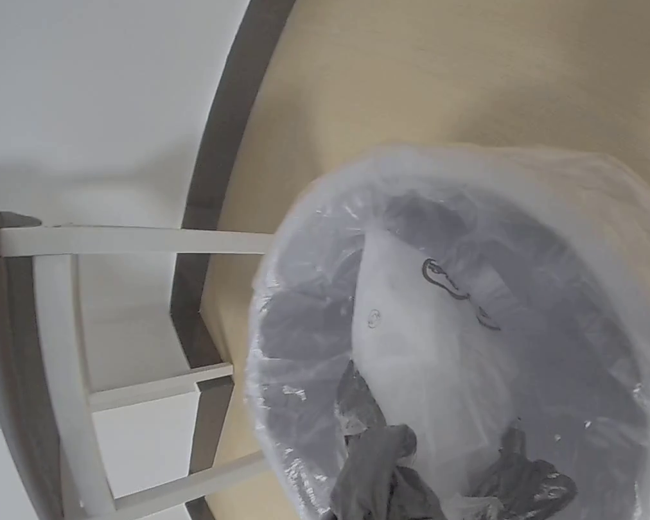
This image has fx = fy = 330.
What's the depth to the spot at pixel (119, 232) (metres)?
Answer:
It's 0.326 m away.
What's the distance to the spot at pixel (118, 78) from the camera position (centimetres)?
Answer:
Estimated at 56.5 cm.
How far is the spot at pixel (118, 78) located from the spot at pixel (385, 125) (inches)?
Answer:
Somewhere around 20.6 in.
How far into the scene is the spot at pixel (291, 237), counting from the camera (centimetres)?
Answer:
The camera is 18.0 cm from the spot at pixel (291, 237).
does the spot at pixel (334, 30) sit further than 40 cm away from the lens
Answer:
Yes.
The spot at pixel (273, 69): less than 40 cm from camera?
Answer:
No.
